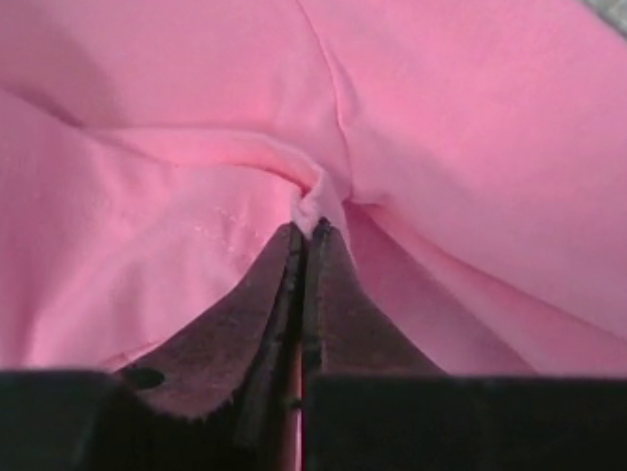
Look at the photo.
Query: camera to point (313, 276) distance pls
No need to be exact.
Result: 12 cm
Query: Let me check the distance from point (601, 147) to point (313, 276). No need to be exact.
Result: 10 cm
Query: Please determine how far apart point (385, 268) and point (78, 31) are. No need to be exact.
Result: 11 cm
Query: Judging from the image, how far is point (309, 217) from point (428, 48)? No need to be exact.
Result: 6 cm
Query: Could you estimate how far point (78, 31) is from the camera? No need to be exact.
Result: 20 cm
